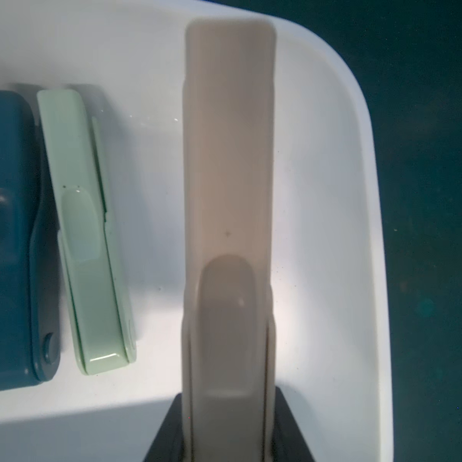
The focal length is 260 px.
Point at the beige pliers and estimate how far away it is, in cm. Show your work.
Location: (228, 180)
Edge pixels: (185, 240), (271, 240)
Size in the image = 271 − 185 = 86 px
Physical size ≈ 2.0 cm
Depth = focal length × physical size / size in the image = 260 × 2.0 / 86 = 6.0 cm
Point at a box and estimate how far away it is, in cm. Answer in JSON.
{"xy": [5, 240], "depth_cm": 11.9}
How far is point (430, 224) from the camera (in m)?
0.225
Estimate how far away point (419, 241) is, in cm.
22.2
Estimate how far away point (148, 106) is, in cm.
14.8
